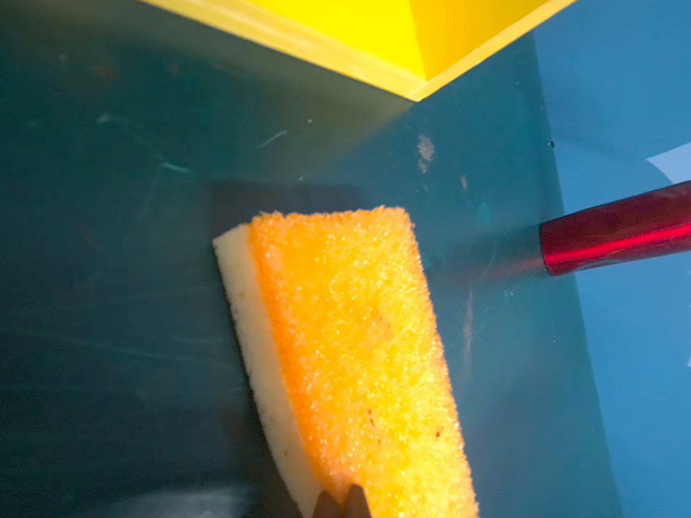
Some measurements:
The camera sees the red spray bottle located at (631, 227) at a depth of 28.7 centimetres.
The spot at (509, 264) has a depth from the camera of 25.1 centimetres.
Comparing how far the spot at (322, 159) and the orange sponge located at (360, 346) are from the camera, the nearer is the orange sponge located at (360, 346).
